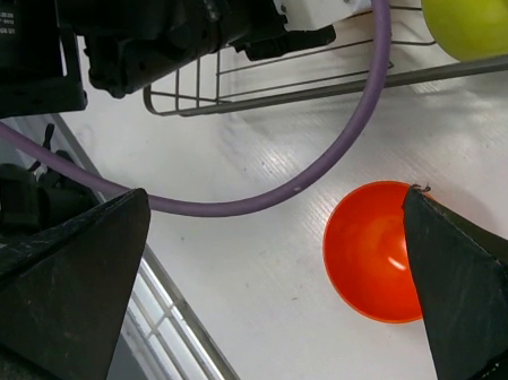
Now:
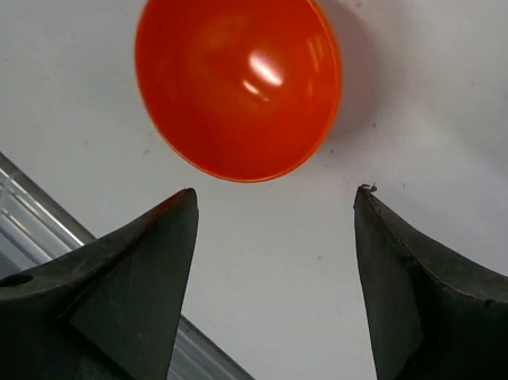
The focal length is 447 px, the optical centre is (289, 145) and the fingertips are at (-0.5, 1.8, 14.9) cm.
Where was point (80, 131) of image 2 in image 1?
[246, 276]
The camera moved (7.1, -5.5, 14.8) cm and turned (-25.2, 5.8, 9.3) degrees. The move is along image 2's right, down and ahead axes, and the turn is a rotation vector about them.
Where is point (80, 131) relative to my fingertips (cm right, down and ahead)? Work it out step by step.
Same point in image 1: (246, 276)
Lens distortion: small
With the camera's turn undone = (246, 276) rotated by (25.2, -5.8, -9.3) degrees = (207, 85)
Shift in x = 207 − 80 = 127 px
Pixels from centre = 207 − 289 = -82 px
Depth = (focal length × move right − pixels from centre × move ahead) ÷ shift = (447 × 7.1 − (-82) × 14.8) ÷ 127 = (3173.7 − (-1213.6)) ÷ 127 = 4387.3 ÷ 127 = 34.5 cm
Right of the camera = (x − centre x) × depth ÷ focal length = (80 − 289) × 34.5 ÷ 447 = -16.1 cm
Down from the camera = (y − centre y) × depth ÷ focal length = (131 − 145) × 34.5 ÷ 447 = -1.1 cm
From the fingertips = (right, down, depth) − fingertips = (-16.1, -1.1, 34.5) − (-0.5, 1.8, 14.9) = (-15.6, -2.9, 19.6) cm
Between the fingers? no
